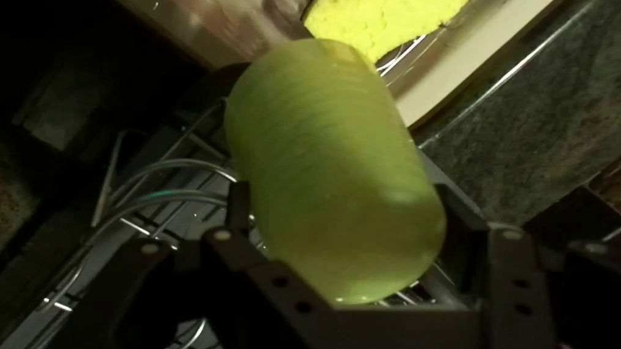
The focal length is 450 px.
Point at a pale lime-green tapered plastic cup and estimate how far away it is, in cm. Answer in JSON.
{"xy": [348, 210], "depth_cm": 13.1}
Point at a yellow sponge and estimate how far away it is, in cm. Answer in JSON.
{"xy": [386, 5], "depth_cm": 32.7}
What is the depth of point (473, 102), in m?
0.32
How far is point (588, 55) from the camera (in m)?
0.31
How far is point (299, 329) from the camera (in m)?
0.08
